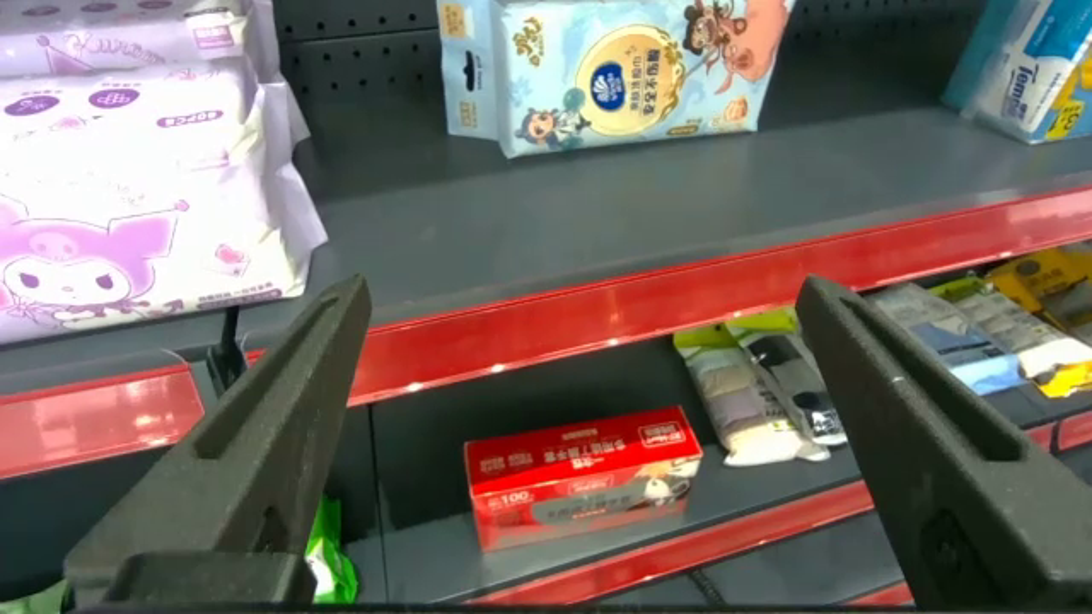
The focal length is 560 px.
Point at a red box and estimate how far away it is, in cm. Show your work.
Location: (580, 474)
Edge pixels: (469, 497), (702, 455)
Size in the image = √((702 − 469)² + (497 − 455)²) = 237 px
Actual size ≈ 23.8 cm
Distance = focal length × actual size ÷ size in the image = 560 × 23.8 ÷ 237 = 56.2 cm
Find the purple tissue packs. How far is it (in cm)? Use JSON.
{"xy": [120, 188], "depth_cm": 24.2}
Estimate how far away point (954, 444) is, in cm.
7.9
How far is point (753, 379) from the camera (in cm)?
73.6
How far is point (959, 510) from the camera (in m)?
0.08
